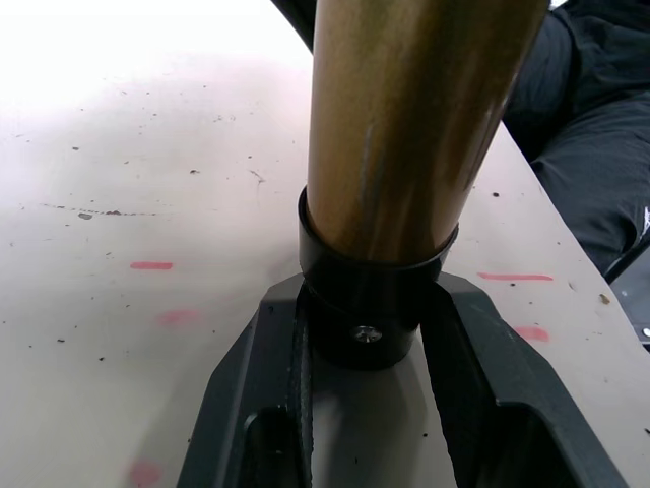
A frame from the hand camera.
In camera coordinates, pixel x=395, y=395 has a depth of 0.091 meters.
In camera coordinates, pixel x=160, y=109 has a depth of 0.160 meters.
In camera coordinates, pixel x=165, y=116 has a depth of 0.157 meters.
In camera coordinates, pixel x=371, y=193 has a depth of 0.060 meters.
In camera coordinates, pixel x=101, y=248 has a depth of 0.111 meters.
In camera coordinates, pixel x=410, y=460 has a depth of 0.083 meters.
